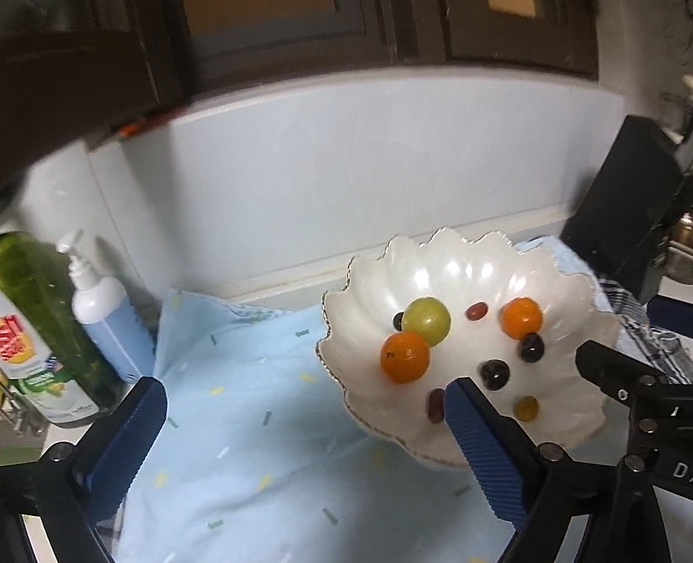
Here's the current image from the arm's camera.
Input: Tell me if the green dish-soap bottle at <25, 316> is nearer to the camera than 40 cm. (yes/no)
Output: yes
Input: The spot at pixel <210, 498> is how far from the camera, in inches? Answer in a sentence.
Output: The camera is separated from the spot at pixel <210, 498> by 8.7 in.
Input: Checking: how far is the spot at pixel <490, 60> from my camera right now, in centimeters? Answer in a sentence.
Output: Looking through the camera, the spot at pixel <490, 60> is about 36.3 cm away.
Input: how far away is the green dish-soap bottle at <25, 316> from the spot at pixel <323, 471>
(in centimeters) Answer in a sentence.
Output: The spot at pixel <323, 471> and the green dish-soap bottle at <25, 316> sit about 28.8 cm from each other.
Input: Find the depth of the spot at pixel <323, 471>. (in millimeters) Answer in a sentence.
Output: The spot at pixel <323, 471> has a depth from the camera of 243 mm.
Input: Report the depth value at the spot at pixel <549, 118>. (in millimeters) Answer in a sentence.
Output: The spot at pixel <549, 118> is at a depth of 363 mm.
